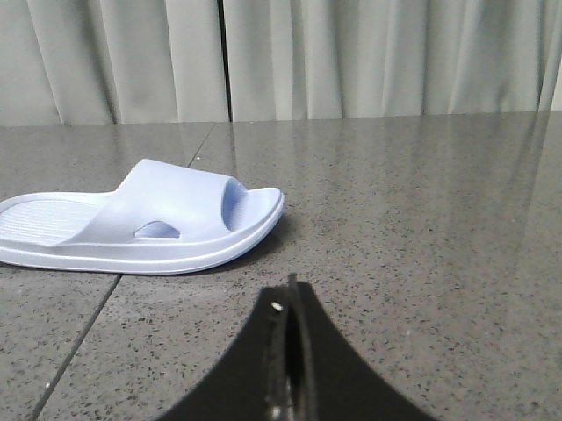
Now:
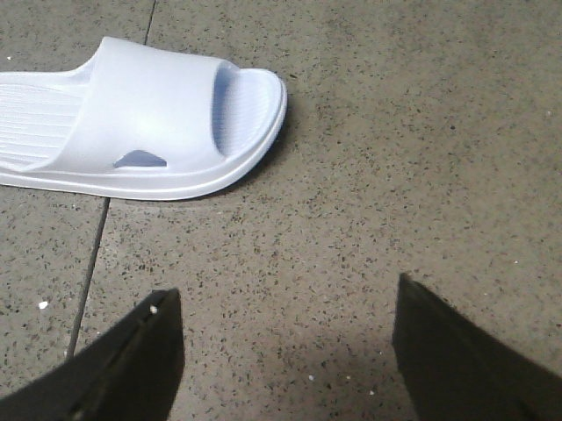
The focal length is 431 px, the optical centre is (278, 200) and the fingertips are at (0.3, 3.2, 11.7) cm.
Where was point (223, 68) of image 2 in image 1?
[233, 184]
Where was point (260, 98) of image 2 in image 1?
[262, 203]
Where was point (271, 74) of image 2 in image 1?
[273, 189]
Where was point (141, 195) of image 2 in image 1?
[152, 267]
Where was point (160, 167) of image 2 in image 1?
[173, 238]
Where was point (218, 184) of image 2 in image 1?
[223, 255]
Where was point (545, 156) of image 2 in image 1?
[518, 244]
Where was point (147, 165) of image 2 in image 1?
[162, 236]
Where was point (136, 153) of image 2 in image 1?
[155, 224]
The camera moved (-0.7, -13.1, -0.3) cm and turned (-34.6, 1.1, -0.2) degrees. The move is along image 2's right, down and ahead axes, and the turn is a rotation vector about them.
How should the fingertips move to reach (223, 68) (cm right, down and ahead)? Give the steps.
In image 1: (233, 184)
Lens distortion: small
With the camera's turn undone = (233, 184) rotated by (34.6, -1.1, 0.2) degrees = (213, -122)
Parallax in y = -122 − 68 = -190 px
Pixels from centre = -122 − 200 = -322 px
Depth = (focal length × move down − pixels from centre × move ahead) ÷ parallax = (431 × (-13.1) − (-322) × (-0.3)) ÷ (-190) = (-5646.1 − 96.6) ÷ (-190) = -5742.7 ÷ (-190) = 30.2 cm
Right of the camera = (x − centre x) × depth ÷ focal length = (223 − 278) × 30.2 ÷ 431 = -3.9 cm
Down from the camera = (y − centre y) × depth ÷ focal length = (68 − 200) × 30.2 ÷ 431 = -9.2 cm
From the fingertips = (right, down, depth) − fingertips = (-3.9, -9.2, 30.2) − (0.3, 3.2, 11.7) = (-4.2, -12.4, 18.5) cm
Would closing now pinch that exact spot? no
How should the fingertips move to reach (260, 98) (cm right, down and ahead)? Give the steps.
In image 1: (262, 203)
Lens distortion: small
With the camera's turn undone = (262, 203) rotated by (34.6, -1.1, 0.2) degrees = (250, -93)
Parallax in y = -93 − 98 = -191 px
Pixels from centre = -93 − 200 = -293 px
Depth = (focal length × move down − pixels from centre × move ahead) ÷ parallax = (431 × (-13.1) − (-293) × (-0.3)) ÷ (-191) = (-5646.1 − 87.9) ÷ (-191) = -5734 ÷ (-191) = 30.0 cm
Right of the camera = (x − centre x) × depth ÷ focal length = (260 − 278) × 30.0 ÷ 431 = -1.3 cm
Down from the camera = (y − centre y) × depth ÷ focal length = (98 − 200) × 30.0 ÷ 431 = -7.1 cm
From the fingertips = (right, down, depth) − fingertips = (-1.3, -7.1, 30.0) − (0.3, 3.2, 11.7) = (-1.6, -10.3, 18.3) cm
Would closing now pinch that exact spot? no
